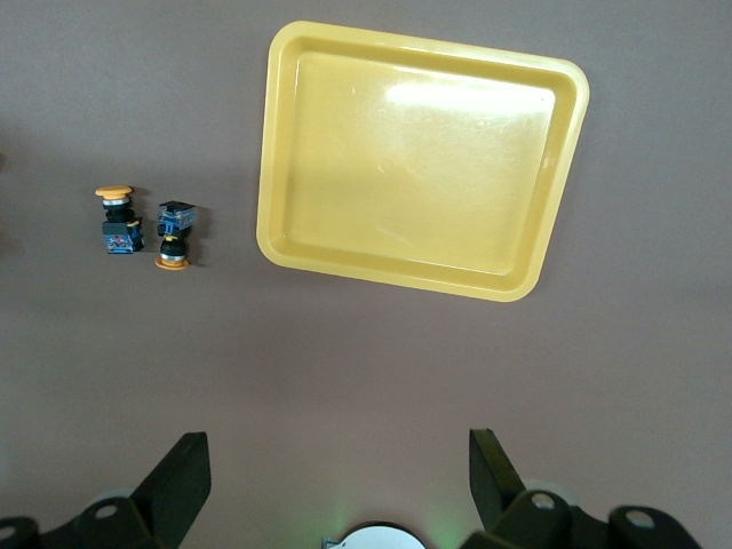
1. Please report the distance between the lens and point (257, 191). Measure in inches.
21.0
2. Distance, point (309, 268) to point (257, 191) in inches?
4.4
3. Range to point (316, 150) in inches?
20.1
4. From where this photo was taken, how far away is point (420, 230) in inches?
20.9
